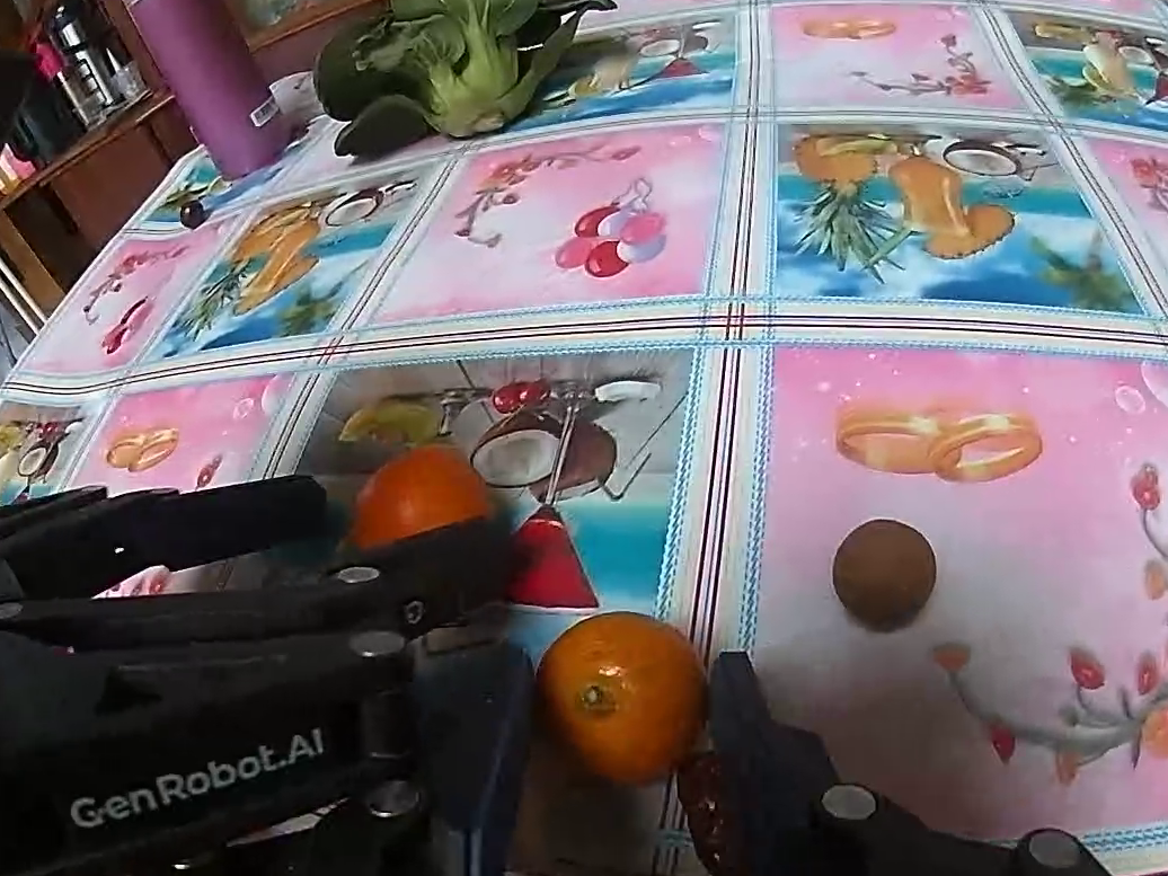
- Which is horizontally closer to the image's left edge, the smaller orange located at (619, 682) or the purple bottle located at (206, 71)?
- The purple bottle.
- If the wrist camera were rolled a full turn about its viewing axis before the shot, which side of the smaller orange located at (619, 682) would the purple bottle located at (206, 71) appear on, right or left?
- Left.
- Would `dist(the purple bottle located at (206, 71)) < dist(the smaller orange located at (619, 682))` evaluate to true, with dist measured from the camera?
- No.
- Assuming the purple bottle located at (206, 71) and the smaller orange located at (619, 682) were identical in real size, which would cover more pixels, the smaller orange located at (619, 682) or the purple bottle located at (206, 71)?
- The smaller orange.
